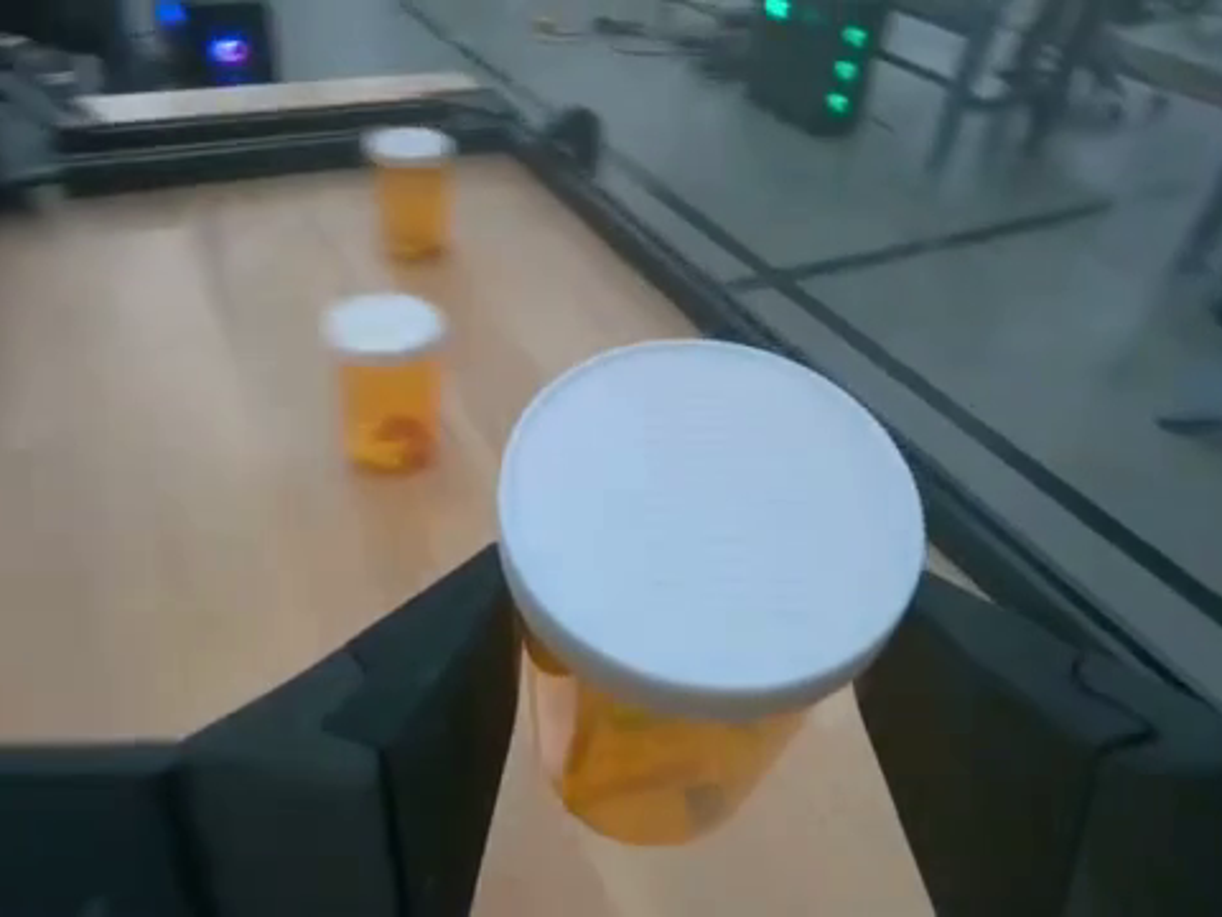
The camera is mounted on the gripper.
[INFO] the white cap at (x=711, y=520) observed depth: 0.083 m
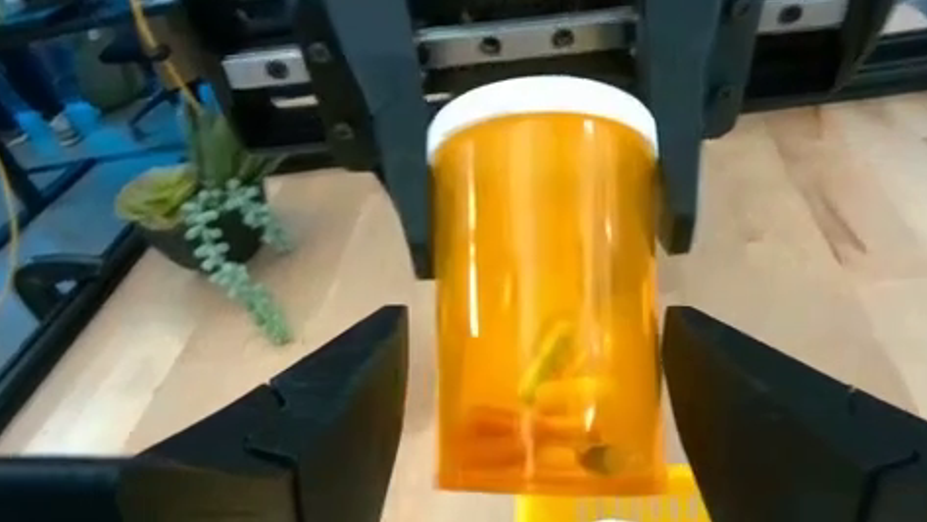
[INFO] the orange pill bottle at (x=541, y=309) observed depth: 0.102 m
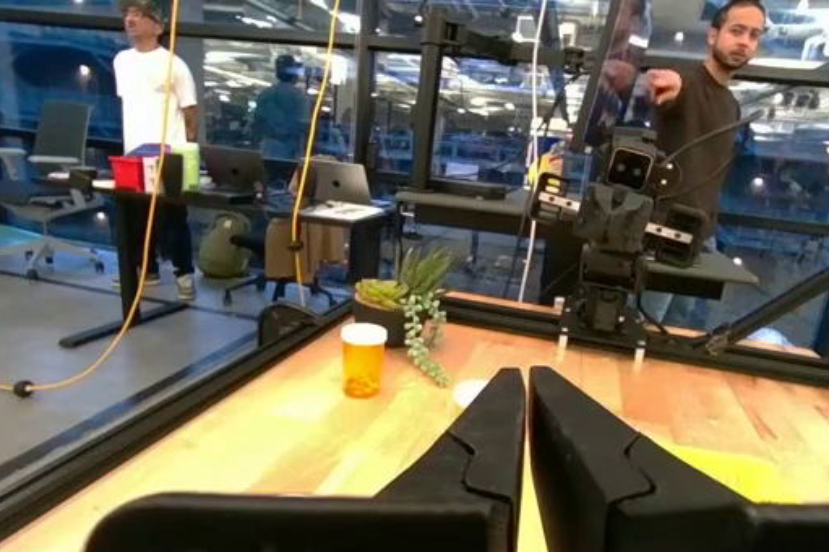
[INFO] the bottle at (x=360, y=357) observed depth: 0.535 m
